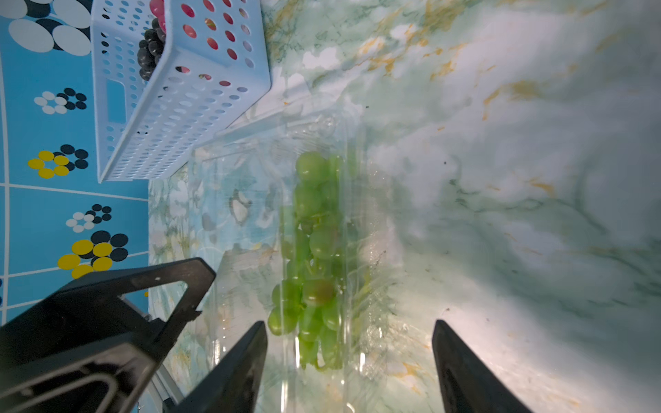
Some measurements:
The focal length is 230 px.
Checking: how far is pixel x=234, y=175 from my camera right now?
~25.5cm
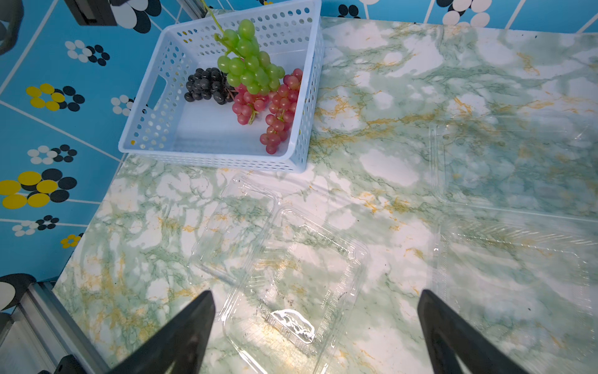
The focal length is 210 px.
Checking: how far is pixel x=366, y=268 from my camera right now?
~27.5cm
